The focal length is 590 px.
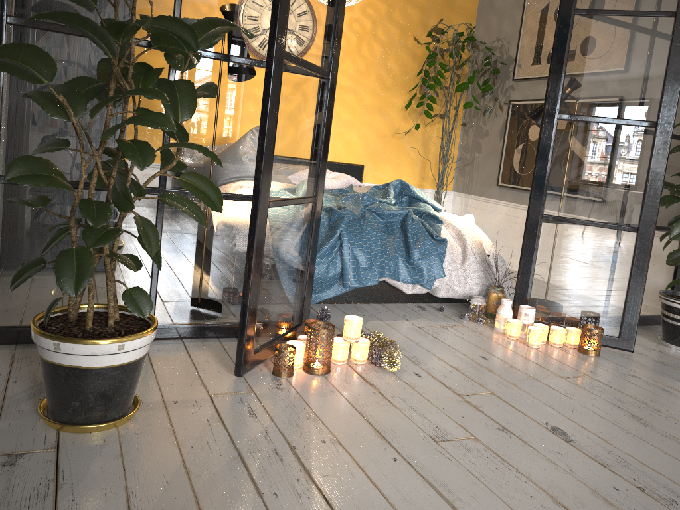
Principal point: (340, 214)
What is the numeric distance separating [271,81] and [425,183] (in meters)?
4.18

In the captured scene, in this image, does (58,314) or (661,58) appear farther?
(661,58)

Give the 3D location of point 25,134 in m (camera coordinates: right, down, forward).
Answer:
(-1.17, -0.30, 2.19)

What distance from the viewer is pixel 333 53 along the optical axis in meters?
2.58

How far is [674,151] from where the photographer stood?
10.9 ft

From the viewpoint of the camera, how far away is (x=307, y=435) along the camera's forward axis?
184cm

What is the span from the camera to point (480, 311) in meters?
3.45

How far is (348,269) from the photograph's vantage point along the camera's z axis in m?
3.23

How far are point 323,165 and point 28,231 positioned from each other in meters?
1.23

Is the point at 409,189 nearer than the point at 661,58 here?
No

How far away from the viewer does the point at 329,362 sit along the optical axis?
2402mm

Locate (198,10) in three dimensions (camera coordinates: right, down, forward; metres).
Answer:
(-0.57, -0.83, 2.38)

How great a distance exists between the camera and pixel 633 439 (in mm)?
2086

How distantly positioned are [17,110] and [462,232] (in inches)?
101

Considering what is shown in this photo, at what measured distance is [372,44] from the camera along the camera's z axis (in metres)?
5.61

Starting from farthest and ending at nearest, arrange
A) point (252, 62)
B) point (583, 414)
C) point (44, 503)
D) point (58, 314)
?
point (252, 62), point (583, 414), point (58, 314), point (44, 503)

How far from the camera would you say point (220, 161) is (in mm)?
1833

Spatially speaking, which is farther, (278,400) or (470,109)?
(470,109)

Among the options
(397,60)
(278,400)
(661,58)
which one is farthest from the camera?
(397,60)

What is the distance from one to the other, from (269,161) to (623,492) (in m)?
1.55

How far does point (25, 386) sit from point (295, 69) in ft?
4.78

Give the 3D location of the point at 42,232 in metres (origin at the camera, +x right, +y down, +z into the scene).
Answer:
(-1.15, 0.07, 2.27)

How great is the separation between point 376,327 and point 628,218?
1449mm
